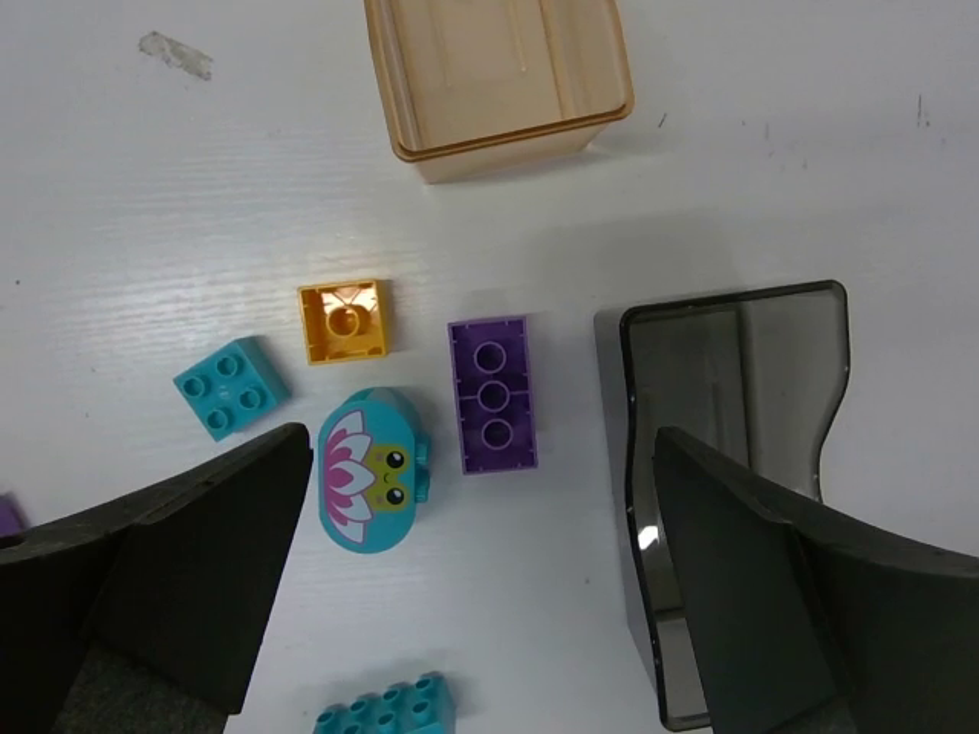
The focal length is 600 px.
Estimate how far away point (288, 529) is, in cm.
13.6
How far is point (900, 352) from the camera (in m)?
0.276
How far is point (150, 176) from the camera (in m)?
0.250
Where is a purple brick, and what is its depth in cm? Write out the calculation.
Position in the image: (491, 366)
Opposite edges: (486, 319), (500, 470)
Apparent size = √((500 - 486)² + (470 - 319)²) = 152 px
Physical size ≈ 6.3 cm
Depth = focal length × physical size / apparent size = 600 × 6.3 / 152 = 24.9 cm
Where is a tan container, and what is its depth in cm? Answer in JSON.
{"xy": [491, 84], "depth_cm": 25.2}
